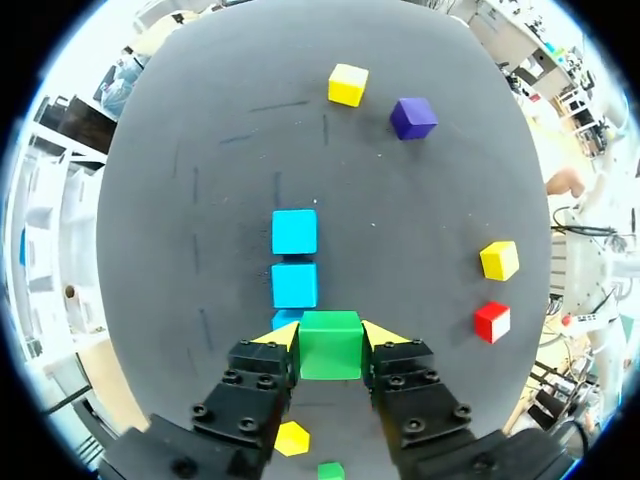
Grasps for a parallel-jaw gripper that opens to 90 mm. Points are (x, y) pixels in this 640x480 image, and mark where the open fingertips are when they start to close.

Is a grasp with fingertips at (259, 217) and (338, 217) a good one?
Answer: Yes

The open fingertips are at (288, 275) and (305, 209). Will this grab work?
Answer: No

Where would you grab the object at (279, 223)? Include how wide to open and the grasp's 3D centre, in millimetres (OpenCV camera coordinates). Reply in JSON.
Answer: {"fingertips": [[265, 234], [330, 233]], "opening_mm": 52, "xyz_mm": [-25, -8, 165]}

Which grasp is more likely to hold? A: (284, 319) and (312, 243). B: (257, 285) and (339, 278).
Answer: B

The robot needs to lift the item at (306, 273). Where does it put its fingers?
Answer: [[265, 281], [330, 281]]

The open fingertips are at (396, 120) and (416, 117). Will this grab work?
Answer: No

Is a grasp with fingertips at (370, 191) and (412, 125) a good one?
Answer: No

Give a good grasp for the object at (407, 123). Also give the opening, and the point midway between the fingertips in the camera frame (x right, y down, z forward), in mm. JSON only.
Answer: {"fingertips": [[374, 129], [444, 133]], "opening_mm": 78, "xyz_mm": [79, -109, 171]}

